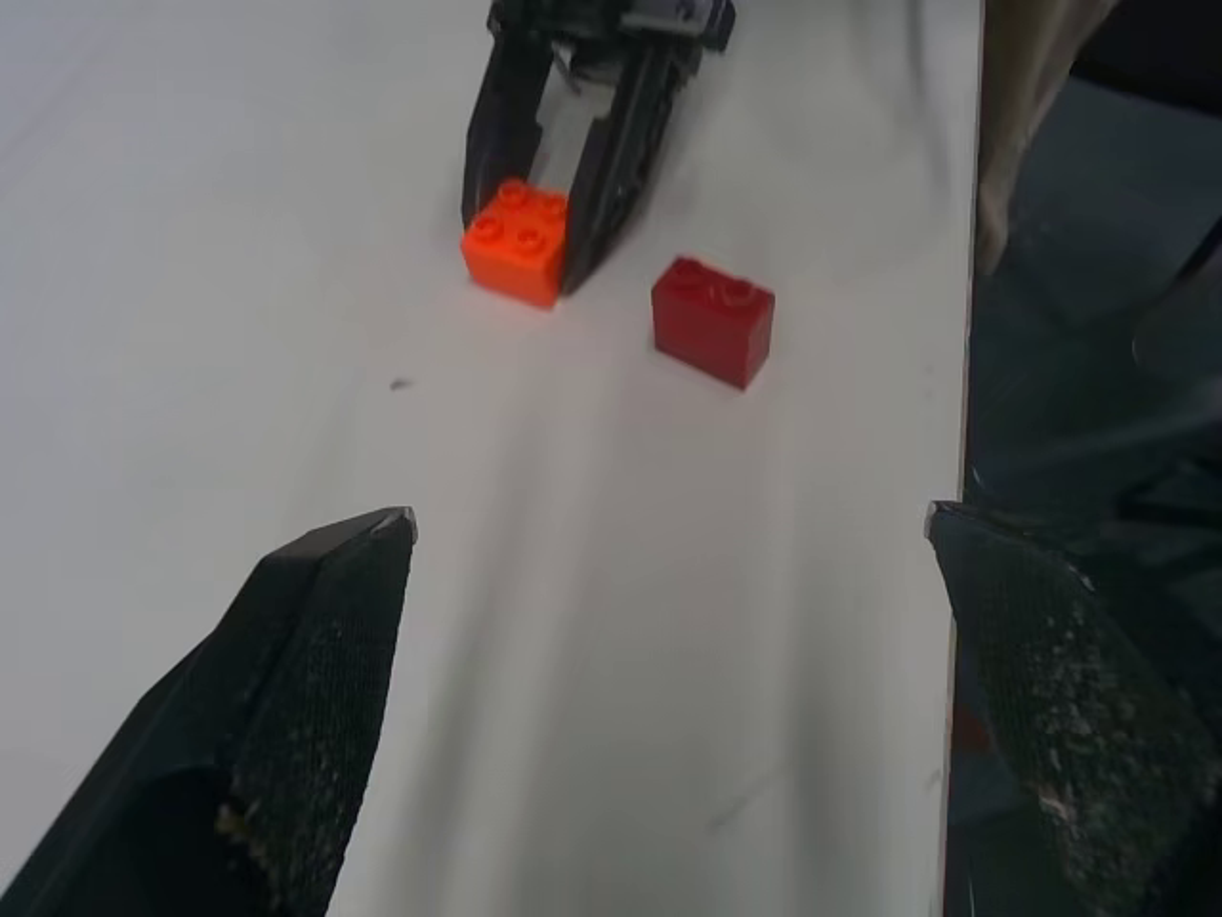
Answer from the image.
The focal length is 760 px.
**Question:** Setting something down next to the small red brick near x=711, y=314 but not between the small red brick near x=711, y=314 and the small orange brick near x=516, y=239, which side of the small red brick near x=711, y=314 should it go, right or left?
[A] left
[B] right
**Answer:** B

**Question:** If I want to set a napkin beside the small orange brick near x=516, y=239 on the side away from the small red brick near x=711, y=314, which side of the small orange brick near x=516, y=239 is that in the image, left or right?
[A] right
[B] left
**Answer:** B

